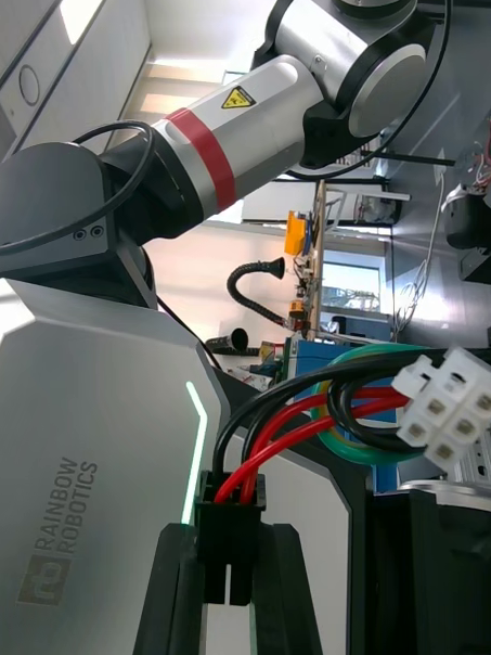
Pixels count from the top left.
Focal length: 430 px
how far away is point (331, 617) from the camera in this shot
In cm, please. 22.7 centimeters
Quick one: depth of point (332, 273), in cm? 403.0 centimeters
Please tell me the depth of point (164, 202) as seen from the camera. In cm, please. 34.3 centimeters
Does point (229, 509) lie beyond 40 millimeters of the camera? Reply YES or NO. YES
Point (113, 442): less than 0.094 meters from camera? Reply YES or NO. NO
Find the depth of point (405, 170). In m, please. 3.417 meters
